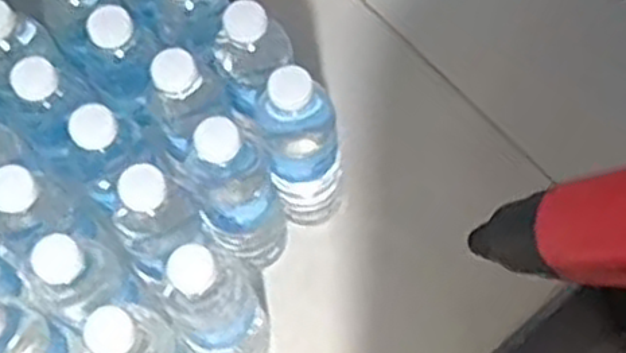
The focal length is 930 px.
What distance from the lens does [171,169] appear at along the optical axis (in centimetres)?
71.5

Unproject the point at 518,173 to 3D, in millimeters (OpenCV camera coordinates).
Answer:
(187, -3, 835)

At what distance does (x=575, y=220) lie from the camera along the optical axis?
0.581m

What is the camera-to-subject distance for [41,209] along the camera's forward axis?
70.2cm

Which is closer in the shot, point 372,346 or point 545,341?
point 372,346

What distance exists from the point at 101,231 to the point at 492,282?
13.26 inches

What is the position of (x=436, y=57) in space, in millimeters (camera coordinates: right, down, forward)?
(121, -116, 898)

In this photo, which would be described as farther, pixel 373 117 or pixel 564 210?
pixel 373 117

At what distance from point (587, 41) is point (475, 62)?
4.46 inches

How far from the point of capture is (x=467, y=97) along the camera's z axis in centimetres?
88.4

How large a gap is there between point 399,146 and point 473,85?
0.330 feet

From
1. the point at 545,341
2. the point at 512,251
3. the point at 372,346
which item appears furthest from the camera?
the point at 545,341

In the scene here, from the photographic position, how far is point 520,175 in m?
0.833

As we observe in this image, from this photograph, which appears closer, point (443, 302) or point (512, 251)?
point (512, 251)

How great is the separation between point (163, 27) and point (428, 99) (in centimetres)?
27.3

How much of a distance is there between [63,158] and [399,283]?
0.999 ft

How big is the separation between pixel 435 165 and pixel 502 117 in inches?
3.25

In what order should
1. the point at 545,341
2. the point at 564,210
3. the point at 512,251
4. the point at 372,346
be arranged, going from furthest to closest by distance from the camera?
the point at 545,341
the point at 372,346
the point at 512,251
the point at 564,210

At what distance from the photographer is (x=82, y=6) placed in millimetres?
722

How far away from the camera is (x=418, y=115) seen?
86.8cm

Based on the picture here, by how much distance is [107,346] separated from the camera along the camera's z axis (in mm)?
589

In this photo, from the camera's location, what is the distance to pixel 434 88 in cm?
88.3

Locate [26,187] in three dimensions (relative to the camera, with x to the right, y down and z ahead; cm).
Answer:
(-19.4, 0.8, 63.8)
